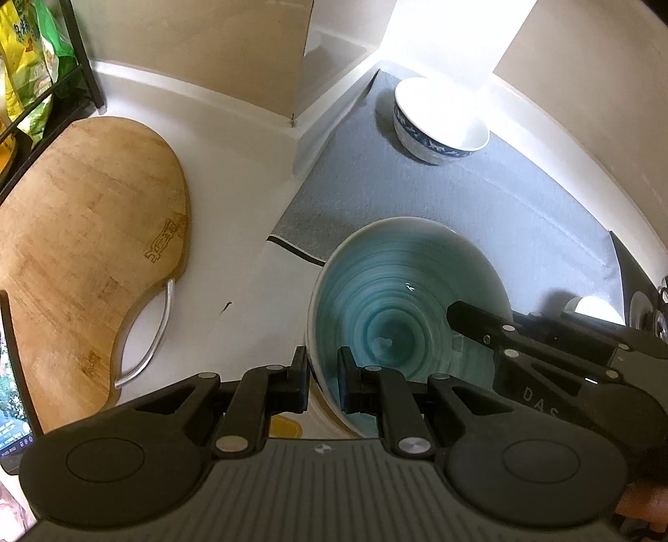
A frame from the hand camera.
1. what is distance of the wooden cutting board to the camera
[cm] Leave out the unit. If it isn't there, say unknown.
21.3
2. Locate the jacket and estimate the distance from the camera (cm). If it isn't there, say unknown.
unknown
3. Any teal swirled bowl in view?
yep
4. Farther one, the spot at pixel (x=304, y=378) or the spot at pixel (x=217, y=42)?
spot at pixel (x=217, y=42)
